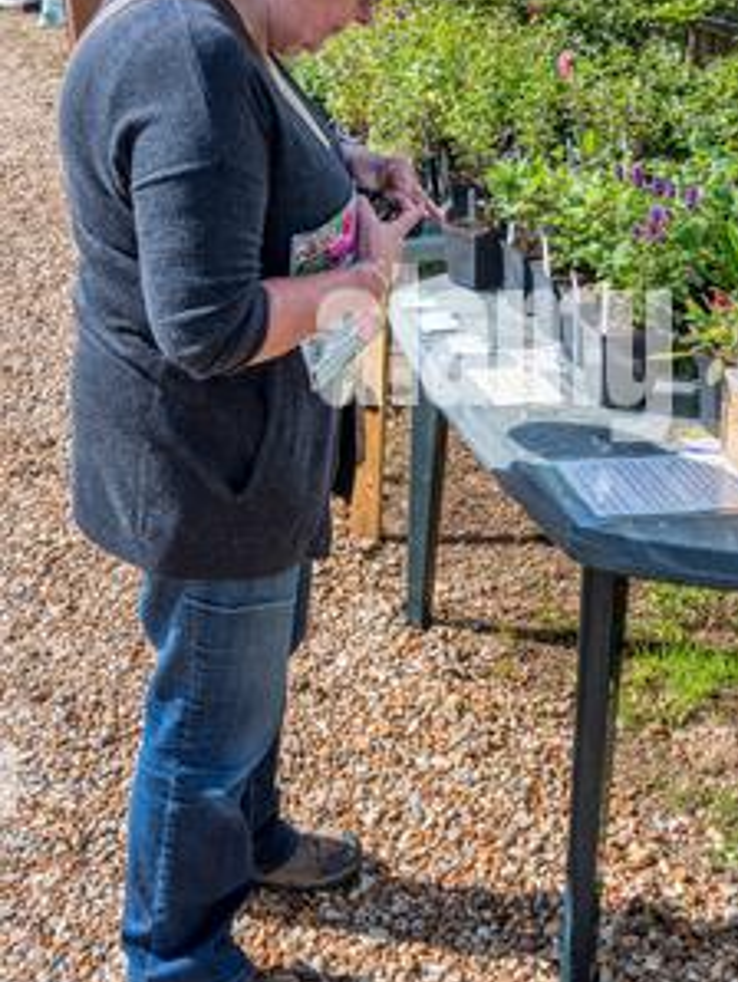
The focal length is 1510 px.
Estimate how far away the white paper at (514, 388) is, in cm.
263.9
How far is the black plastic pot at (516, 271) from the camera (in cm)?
311.5
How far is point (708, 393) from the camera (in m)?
2.447
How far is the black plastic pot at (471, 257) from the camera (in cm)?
318.9
